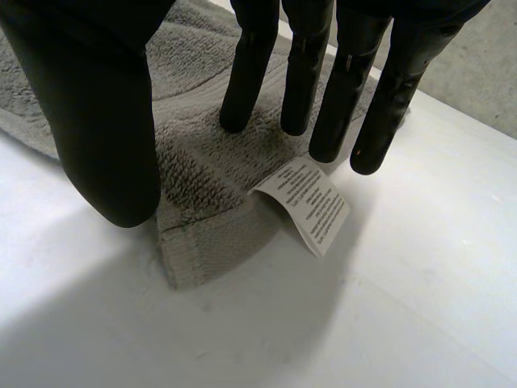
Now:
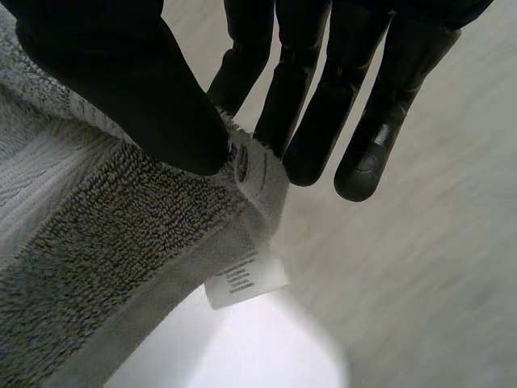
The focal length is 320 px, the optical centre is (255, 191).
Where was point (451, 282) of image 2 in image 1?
out of view
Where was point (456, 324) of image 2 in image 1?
out of view
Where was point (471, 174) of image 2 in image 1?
out of view
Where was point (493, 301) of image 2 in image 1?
out of view
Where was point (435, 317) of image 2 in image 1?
out of view
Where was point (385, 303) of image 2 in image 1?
out of view
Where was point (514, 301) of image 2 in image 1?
out of view
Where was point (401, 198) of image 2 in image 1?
out of view
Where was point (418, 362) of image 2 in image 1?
out of view
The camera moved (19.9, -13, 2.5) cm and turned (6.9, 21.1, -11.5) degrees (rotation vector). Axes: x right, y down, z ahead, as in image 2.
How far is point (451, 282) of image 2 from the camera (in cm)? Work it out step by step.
In image 1: out of view, so can't triangulate
Estimated depth ≈ 53.4 cm
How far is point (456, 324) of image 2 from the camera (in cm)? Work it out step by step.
In image 1: out of view, so can't triangulate
Estimated depth ≈ 54.5 cm
